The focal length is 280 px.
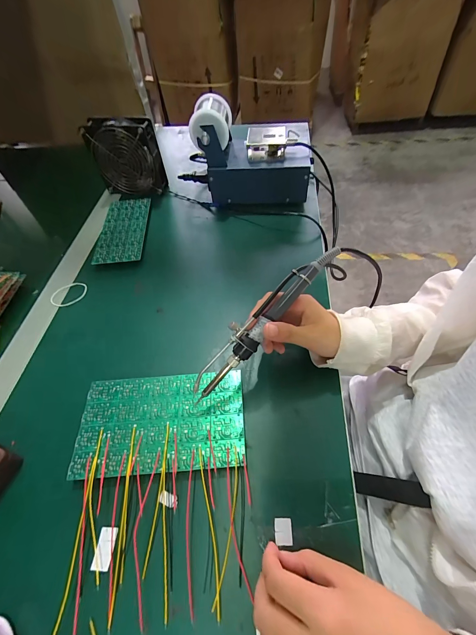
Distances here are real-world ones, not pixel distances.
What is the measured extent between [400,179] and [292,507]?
6.974 feet

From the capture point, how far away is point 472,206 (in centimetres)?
155.0

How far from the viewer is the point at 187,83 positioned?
169.4 centimetres

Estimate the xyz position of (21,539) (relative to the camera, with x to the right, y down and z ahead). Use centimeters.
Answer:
(-20.8, 21.7, 26.2)

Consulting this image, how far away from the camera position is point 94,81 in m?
0.64

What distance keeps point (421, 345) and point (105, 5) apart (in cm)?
81.8

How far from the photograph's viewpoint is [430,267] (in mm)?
1321

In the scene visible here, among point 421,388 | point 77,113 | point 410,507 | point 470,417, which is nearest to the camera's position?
point 470,417

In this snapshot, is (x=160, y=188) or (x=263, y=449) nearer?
(x=263, y=449)

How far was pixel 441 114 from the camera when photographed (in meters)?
2.00

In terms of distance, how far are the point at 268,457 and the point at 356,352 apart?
0.478 feet

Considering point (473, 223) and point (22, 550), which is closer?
point (22, 550)

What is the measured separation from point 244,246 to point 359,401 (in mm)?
318

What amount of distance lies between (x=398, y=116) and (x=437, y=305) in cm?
239.9

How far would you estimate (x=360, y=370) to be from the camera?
1.036 ft

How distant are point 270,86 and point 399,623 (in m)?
2.13

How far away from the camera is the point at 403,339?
0.31m

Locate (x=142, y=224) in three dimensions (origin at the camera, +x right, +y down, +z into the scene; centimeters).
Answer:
(-16.5, -15.9, 50.5)

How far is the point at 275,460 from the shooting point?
267 mm

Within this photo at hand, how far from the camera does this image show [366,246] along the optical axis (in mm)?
1479

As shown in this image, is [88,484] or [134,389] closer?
[88,484]

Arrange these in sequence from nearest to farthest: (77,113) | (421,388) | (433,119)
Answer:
(421,388), (77,113), (433,119)

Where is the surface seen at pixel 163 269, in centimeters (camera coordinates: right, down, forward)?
(-12.1, -7.5, 46.6)
